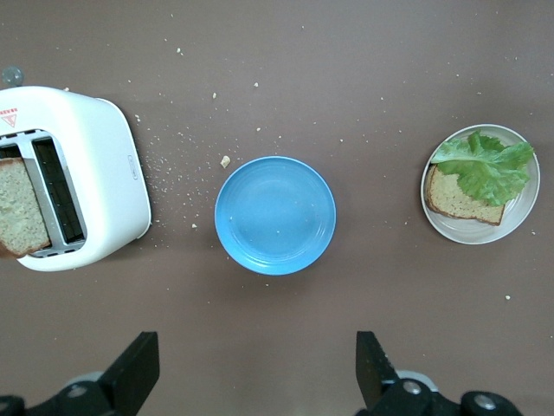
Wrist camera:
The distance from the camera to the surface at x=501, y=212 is 553 mm.
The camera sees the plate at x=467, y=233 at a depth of 568 mm.
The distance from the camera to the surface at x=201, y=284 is 590 mm.
